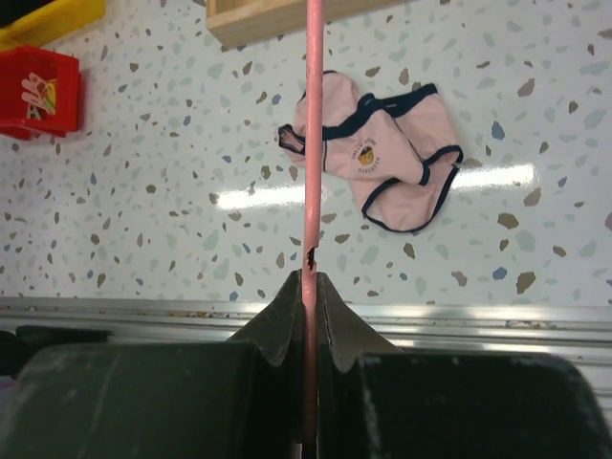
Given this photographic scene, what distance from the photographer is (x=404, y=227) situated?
438 mm

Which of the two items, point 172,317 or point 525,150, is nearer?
point 525,150

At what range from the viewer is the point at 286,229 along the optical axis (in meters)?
0.492

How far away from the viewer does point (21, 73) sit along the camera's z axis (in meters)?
0.631

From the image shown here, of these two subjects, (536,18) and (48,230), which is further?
(48,230)

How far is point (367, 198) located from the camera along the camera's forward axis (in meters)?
0.444

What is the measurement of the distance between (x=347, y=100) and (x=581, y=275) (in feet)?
1.042

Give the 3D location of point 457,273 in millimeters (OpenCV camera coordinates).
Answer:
(161, 43, 420)

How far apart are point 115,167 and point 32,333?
1.032 feet

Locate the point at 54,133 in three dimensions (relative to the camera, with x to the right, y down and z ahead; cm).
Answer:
(-43.0, -16.9, 61.6)

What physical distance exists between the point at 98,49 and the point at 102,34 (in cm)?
2.5

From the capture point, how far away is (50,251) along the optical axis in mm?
642

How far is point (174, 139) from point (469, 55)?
41.4 centimetres

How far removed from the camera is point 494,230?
16.11 inches

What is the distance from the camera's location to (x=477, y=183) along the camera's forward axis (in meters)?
0.417

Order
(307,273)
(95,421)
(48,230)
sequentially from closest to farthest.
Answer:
(95,421) < (307,273) < (48,230)

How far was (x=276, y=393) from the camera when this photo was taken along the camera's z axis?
47 mm
